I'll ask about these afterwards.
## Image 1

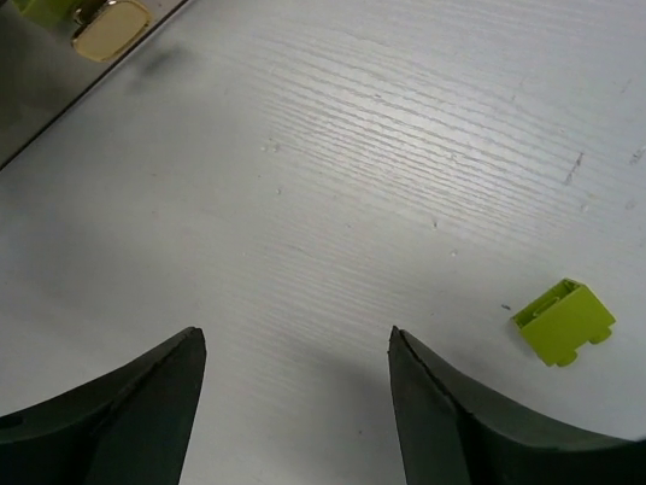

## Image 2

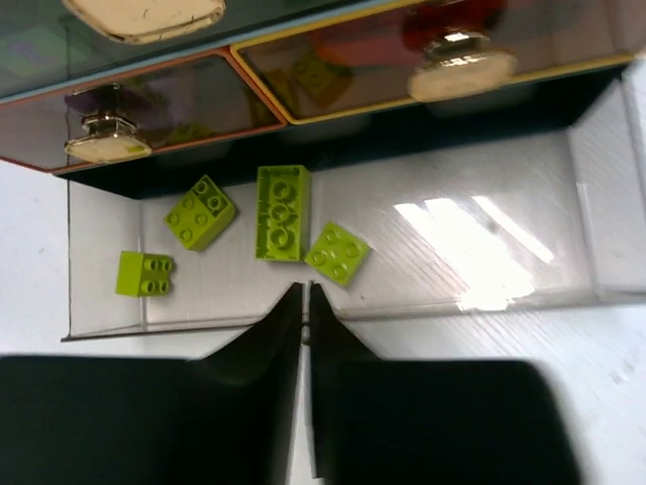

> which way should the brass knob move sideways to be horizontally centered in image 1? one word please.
right
